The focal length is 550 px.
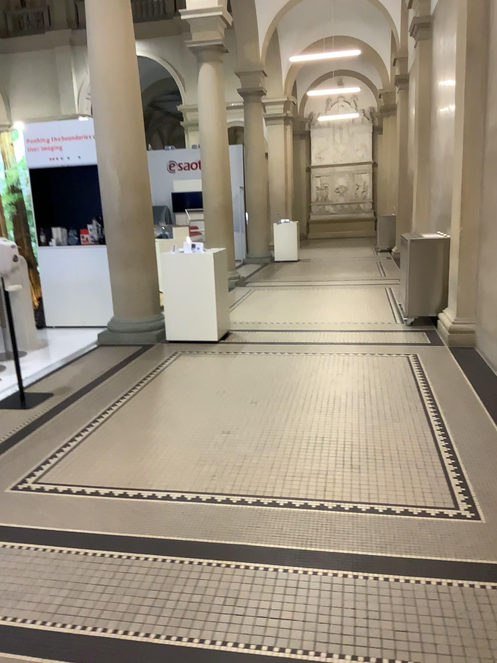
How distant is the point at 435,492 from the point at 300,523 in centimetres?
73

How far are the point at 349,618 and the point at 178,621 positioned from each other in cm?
62

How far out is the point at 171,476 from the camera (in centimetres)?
311

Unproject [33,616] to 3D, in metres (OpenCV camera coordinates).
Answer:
(-0.80, 1.09, 2.07)

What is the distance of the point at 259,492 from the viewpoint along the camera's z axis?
290cm

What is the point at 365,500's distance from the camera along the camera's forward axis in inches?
109

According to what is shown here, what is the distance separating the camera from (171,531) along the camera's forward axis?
258 centimetres

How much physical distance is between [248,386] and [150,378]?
924 mm

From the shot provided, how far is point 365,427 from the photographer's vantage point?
365 centimetres

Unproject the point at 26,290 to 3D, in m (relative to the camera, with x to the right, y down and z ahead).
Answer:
(-1.79, -0.28, 4.47)

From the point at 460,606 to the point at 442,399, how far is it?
2.19m

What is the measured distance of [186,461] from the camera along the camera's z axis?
3.29 meters

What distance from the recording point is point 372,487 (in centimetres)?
288

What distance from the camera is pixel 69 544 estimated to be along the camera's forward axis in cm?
251

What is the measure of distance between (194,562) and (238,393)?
2097 millimetres

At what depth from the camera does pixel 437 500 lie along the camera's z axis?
8.94 ft

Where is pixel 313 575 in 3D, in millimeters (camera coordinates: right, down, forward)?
(265, 1009, 2227)

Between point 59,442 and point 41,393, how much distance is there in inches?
41.6
